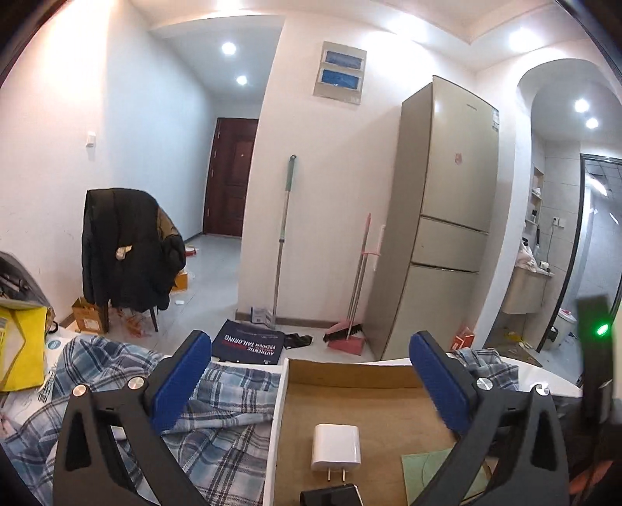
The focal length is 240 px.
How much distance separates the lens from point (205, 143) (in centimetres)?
333.3

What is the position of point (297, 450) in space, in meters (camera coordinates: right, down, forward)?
(-0.013, 0.175, 0.173)

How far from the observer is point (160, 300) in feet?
3.937

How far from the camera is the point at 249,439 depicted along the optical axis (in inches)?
7.07

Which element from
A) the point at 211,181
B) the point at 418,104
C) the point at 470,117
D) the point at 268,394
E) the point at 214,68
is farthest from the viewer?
the point at 211,181

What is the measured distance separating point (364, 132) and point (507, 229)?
1206 mm

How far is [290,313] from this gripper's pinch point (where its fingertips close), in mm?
1633

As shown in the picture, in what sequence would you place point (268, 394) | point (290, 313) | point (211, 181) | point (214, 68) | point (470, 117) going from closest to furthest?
point (268, 394) → point (470, 117) → point (290, 313) → point (214, 68) → point (211, 181)

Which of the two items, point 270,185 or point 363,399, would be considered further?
point 270,185

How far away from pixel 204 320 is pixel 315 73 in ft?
6.341

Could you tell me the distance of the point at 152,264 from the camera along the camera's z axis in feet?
3.457

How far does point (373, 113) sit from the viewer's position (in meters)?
1.370

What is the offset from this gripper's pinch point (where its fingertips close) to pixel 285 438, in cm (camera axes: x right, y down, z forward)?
(-2.4, 13.4, 5.5)

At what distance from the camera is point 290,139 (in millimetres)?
1397

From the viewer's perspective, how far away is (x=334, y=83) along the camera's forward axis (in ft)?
4.241

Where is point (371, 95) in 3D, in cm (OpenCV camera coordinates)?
(42.0, -116.3, 132.9)

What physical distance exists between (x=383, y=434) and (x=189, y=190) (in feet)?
12.395

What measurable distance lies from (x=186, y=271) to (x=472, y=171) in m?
2.724

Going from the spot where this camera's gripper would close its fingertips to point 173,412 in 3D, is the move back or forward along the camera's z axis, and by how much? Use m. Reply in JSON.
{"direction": "back", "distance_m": 0.065}

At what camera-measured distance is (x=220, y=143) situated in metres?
3.643

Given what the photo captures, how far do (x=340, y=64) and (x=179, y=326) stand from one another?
7.118ft

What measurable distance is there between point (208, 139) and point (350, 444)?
4389 mm

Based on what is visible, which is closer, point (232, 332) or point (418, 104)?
point (418, 104)

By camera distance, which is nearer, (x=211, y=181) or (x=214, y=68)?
(x=214, y=68)

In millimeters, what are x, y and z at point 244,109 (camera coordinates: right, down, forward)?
(-1176, -2730, 3513)

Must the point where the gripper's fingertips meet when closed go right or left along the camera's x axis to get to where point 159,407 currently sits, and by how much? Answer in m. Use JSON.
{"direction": "left", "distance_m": 0.051}

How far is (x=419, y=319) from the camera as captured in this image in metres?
1.275
